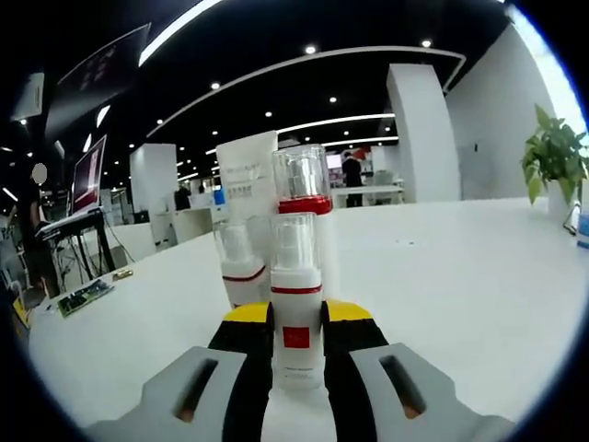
Find the depth of the single white tube at (247, 170).
=> around 0.15 m
What's the spatial distance between the single white tube at (247, 170) and the spot at pixel (372, 308)?
=> around 0.20 m
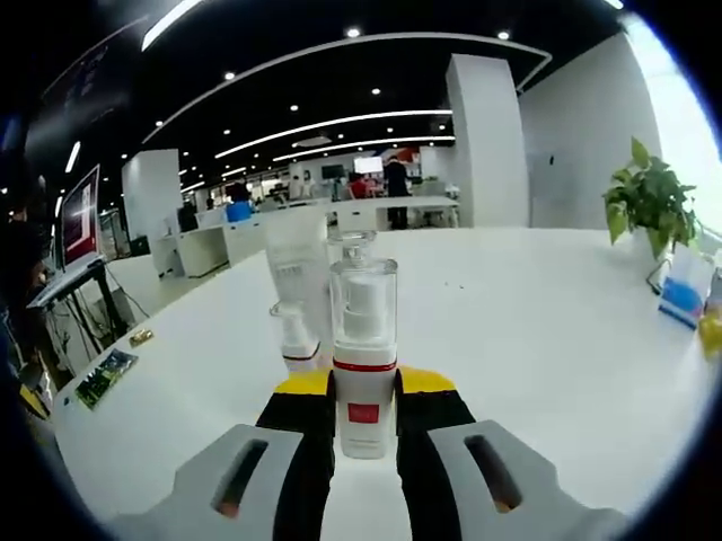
Find the depth of the white tube at (297, 271).
=> around 0.18 m
What's the spatial distance between the white tube at (297, 271) and the small pump bottle at (296, 336)?
=> around 0.05 m
